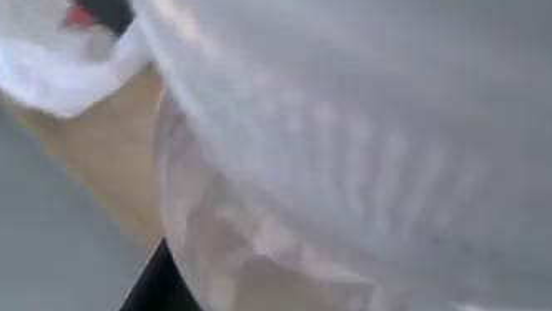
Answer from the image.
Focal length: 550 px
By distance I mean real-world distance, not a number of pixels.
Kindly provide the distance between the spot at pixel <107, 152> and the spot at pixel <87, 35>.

0.152 meters.

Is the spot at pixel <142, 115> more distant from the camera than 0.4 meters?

Yes.

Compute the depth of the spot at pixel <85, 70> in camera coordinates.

0.502 meters.

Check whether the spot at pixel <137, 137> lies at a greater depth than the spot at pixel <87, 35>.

No.

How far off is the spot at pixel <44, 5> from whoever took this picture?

0.603 meters.

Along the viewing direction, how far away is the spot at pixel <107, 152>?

0.546 meters.

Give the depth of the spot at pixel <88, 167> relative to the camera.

0.548 meters.

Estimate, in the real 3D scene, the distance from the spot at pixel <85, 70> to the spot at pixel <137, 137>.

0.074 meters.

